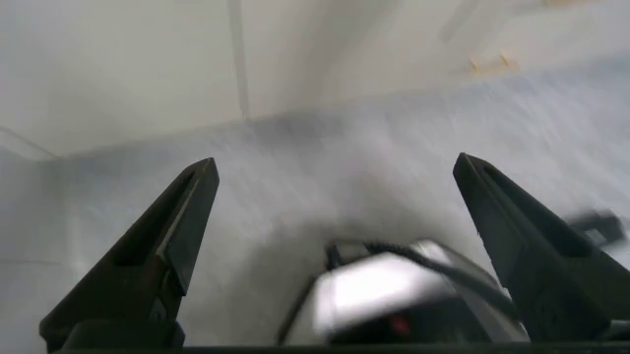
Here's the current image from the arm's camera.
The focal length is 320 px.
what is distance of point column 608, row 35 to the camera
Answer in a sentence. The z-distance from the camera to point column 608, row 35 is 842 mm.
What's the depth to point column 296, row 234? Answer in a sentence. Along the camera's viewing axis, point column 296, row 234 is 801 mm out.
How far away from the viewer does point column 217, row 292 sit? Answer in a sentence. Point column 217, row 292 sits 742 mm from the camera.
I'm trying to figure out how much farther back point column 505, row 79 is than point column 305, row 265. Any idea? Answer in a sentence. Along the optical axis, point column 505, row 79 is offset behind point column 305, row 265 by 236 mm.
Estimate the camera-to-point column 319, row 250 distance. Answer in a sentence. The distance between the lens and point column 319, row 250 is 799 mm.
